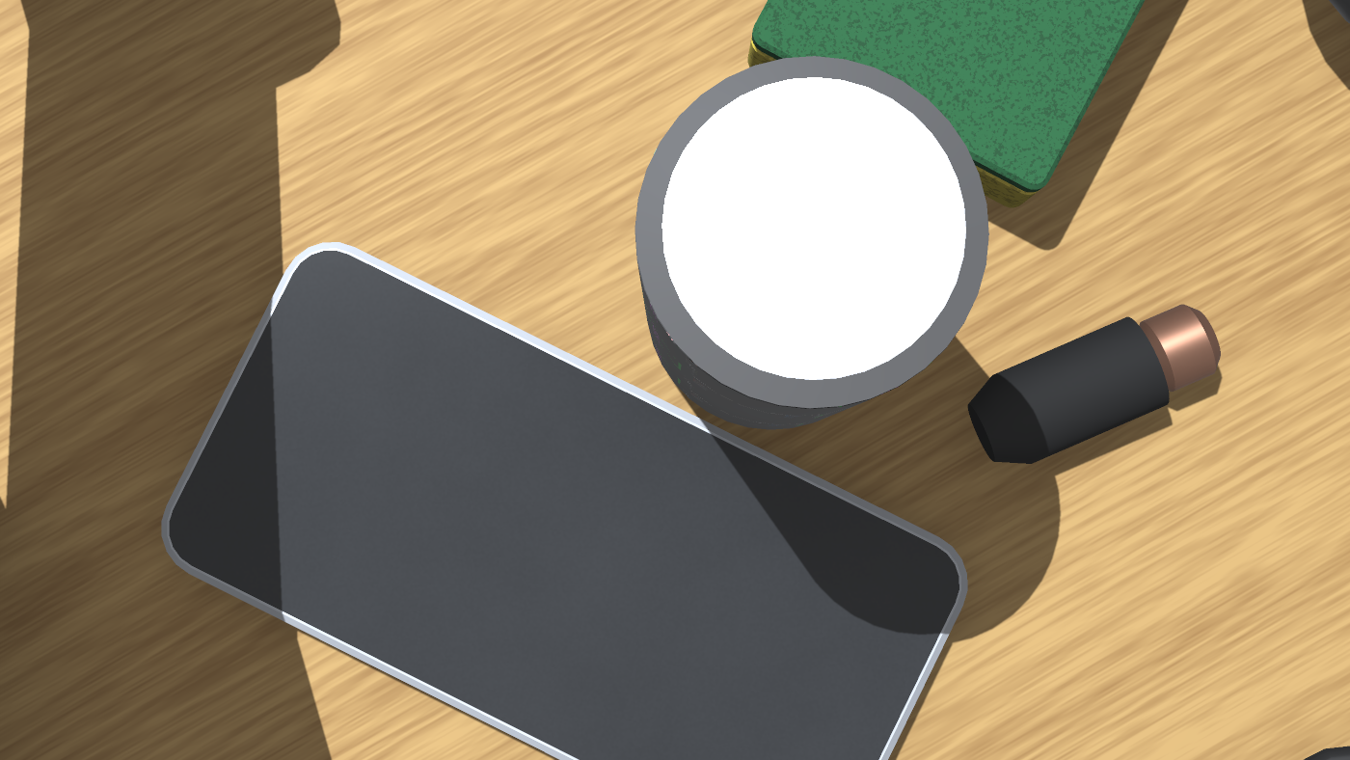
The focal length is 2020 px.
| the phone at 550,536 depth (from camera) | 0.42m |
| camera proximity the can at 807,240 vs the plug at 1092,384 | the can |
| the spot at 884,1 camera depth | 0.41m |
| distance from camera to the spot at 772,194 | 0.30m |
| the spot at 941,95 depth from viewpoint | 0.40m |
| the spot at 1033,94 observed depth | 0.40m |
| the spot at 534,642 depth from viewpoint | 0.42m |
